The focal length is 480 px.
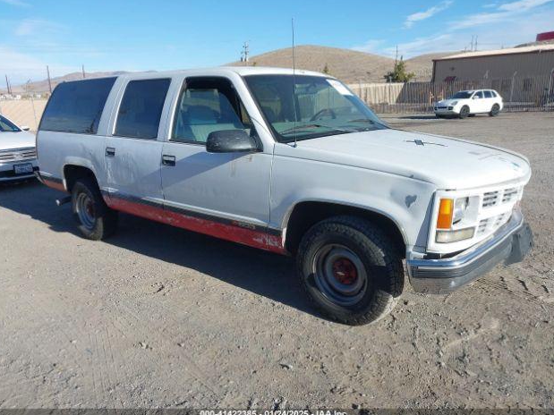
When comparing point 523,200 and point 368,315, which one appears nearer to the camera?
point 368,315

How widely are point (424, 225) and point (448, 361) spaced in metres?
0.95

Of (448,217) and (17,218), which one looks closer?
(448,217)

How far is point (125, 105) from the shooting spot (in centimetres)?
521

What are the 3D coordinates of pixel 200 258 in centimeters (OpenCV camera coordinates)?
(-84, 56, 525)

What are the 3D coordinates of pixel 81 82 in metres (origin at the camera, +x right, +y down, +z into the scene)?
(-2.45, -1.57, 5.97)

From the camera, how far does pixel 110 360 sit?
10.9 ft

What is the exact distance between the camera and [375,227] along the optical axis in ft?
11.2

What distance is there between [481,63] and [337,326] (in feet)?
161

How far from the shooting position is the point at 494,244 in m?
3.43

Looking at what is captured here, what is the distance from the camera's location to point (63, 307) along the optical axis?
4.15 meters

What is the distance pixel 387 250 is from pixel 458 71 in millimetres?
49456

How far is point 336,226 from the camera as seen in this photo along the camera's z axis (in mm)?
3510

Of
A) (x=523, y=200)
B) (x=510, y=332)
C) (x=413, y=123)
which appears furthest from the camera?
(x=413, y=123)

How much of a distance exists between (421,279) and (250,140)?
1683mm

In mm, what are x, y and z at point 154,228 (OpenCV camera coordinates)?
(-1663, 285, 6460)

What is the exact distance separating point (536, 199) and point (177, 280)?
533 cm

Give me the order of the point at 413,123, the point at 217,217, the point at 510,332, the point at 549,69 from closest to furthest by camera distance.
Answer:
the point at 510,332 → the point at 217,217 → the point at 413,123 → the point at 549,69

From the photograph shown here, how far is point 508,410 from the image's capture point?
2.72m

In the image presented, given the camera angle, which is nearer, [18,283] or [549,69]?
[18,283]

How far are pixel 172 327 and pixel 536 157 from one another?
9.84 m

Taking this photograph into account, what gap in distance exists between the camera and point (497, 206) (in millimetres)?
3420

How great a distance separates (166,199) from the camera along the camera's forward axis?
4.72 meters
